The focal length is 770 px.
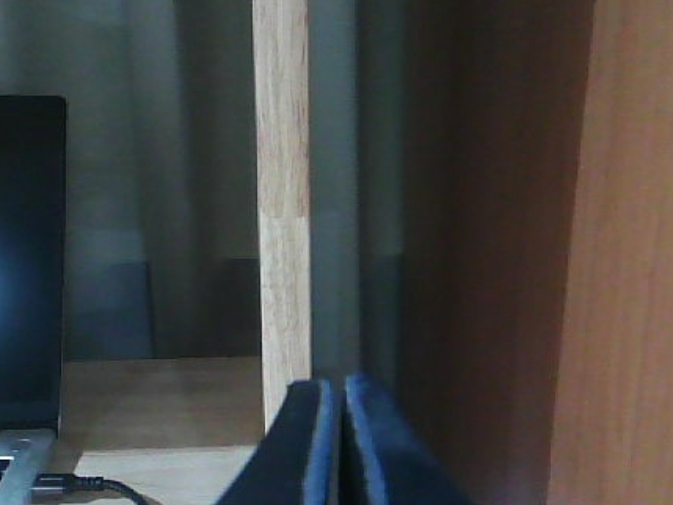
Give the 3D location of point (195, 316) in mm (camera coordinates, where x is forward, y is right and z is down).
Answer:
(643, -117, 53)

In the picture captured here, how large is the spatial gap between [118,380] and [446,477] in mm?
521

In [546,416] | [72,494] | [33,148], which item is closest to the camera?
[546,416]

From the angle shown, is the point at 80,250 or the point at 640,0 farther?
the point at 80,250

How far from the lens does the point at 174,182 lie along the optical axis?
25.07 inches

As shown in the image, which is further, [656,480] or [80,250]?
[80,250]

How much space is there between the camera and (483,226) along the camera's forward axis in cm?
51.7

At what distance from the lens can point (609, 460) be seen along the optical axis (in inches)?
12.36

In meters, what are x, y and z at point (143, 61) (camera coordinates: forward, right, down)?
(0.634, -0.158, -0.157)

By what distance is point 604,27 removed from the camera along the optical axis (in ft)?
1.176

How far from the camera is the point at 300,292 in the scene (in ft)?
0.921

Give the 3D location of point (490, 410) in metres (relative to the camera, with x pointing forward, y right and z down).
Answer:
(0.474, 0.093, 0.096)

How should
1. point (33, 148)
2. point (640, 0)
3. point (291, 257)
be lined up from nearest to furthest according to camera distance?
point (291, 257)
point (640, 0)
point (33, 148)

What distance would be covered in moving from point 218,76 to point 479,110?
0.736 ft

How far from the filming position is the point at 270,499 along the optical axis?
3.20 inches

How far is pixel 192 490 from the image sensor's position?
1.470 ft

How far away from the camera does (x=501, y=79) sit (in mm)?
492

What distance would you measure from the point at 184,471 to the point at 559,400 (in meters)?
0.227

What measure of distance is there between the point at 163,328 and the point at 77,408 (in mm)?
125

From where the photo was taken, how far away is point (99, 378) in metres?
0.578

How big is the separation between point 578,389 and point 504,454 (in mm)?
114

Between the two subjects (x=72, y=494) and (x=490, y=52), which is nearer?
(x=72, y=494)

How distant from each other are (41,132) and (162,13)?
6.60 inches
